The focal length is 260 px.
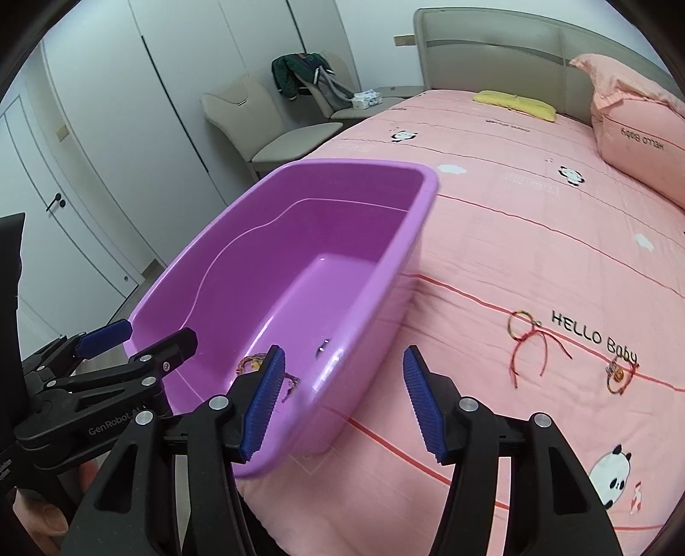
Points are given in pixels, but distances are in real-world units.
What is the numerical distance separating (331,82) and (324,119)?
0.454m

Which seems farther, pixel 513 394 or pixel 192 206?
pixel 192 206

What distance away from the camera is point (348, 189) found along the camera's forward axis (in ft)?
1.177

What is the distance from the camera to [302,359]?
14.44 inches

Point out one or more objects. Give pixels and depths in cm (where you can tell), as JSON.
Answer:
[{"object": "red string bracelet", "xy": [524, 335]}, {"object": "pink bedspread", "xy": [534, 239], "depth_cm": 40.0}, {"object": "small beaded bracelet", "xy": [618, 374]}, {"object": "purple plastic tub", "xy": [213, 273], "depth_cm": 32.4}]

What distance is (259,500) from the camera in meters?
0.250

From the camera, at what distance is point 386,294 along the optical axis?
18.3 cm

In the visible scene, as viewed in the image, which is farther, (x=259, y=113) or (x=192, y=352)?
(x=259, y=113)

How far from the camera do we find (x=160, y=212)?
1110mm

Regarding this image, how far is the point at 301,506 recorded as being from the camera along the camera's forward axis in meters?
0.235

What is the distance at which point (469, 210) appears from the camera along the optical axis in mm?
489

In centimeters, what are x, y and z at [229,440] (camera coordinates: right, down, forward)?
(-3.4, 4.4, 6.3)

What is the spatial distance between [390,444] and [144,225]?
1.468m

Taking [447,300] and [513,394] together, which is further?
[447,300]

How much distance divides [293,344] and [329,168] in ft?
0.865

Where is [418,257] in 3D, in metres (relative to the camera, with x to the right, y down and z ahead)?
(0.096, -0.046, 0.334)

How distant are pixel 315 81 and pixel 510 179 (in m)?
1.261

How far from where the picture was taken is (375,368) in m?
0.309
